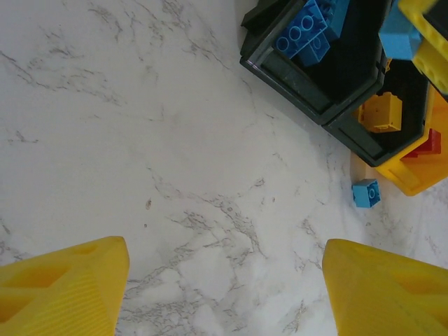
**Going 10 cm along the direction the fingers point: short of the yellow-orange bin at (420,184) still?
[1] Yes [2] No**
[1] Yes

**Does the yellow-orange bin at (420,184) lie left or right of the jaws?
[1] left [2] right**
[2] right

